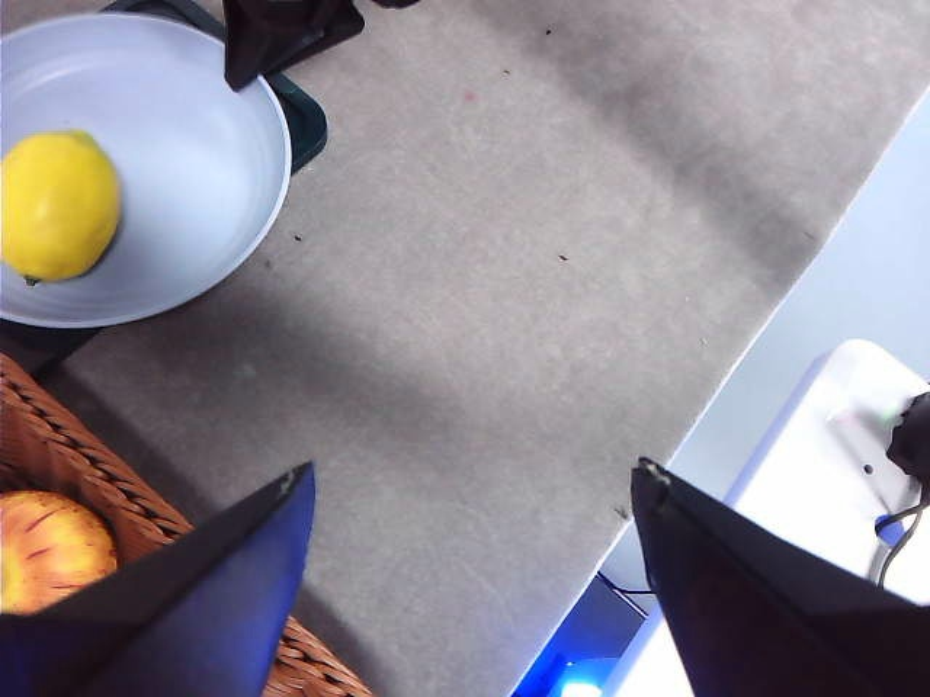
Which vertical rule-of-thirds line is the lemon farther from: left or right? right
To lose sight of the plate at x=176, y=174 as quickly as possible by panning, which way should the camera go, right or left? right
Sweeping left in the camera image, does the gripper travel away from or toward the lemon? toward
